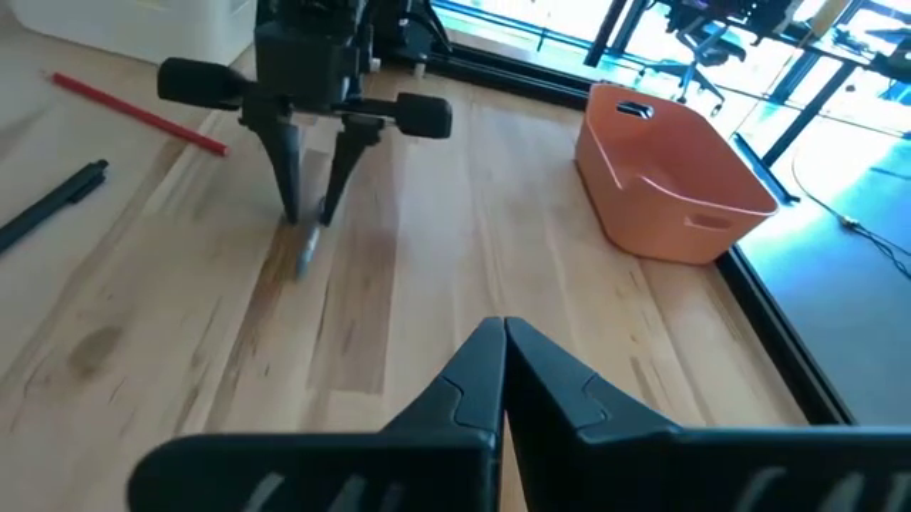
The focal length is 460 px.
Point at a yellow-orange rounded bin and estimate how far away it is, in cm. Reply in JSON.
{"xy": [688, 218], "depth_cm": 38.7}
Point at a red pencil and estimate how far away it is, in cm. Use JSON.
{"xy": [67, 83], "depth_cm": 37.6}
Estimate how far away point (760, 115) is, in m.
3.440
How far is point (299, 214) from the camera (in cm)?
34.9
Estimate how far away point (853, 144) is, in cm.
375.2
